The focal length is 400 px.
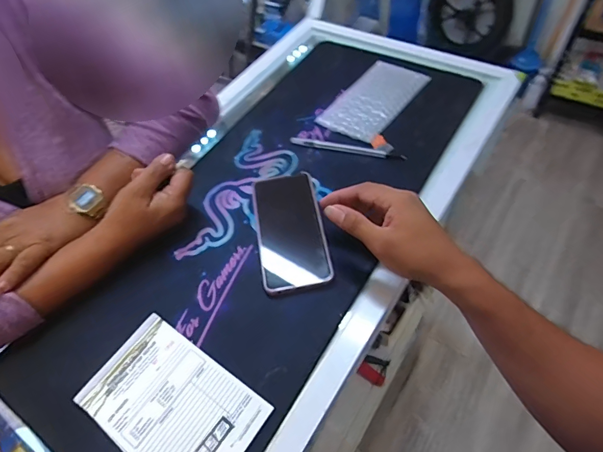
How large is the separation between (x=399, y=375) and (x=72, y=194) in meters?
1.149

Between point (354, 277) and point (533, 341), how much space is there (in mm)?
177

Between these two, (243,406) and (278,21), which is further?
(278,21)

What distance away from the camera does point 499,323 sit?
1.195 ft

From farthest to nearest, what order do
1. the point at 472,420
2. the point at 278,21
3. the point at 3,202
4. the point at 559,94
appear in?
the point at 559,94
the point at 278,21
the point at 472,420
the point at 3,202

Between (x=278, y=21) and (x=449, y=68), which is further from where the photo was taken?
(x=278, y=21)

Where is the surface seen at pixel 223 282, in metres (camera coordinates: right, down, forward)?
(-0.089, 0.064, 0.451)

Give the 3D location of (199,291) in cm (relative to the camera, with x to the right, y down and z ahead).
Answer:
(-11.4, 7.4, 44.8)

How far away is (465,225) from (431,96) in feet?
3.729

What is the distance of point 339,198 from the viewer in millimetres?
417

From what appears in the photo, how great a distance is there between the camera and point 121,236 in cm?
43.3

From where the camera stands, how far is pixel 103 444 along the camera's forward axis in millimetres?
366

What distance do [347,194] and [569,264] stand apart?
4.012ft

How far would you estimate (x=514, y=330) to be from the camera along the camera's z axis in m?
0.362

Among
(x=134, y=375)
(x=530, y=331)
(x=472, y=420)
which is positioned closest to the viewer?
(x=530, y=331)

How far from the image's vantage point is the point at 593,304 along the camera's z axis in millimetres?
1321

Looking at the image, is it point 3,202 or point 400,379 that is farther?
point 400,379

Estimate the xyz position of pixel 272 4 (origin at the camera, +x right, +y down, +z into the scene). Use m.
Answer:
(-0.113, -0.851, 1.532)

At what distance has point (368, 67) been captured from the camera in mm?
643

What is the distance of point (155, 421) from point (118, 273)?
0.181 metres

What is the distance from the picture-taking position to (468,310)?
1.244ft

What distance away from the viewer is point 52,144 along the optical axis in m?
0.465

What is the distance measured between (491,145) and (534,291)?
27.57 inches
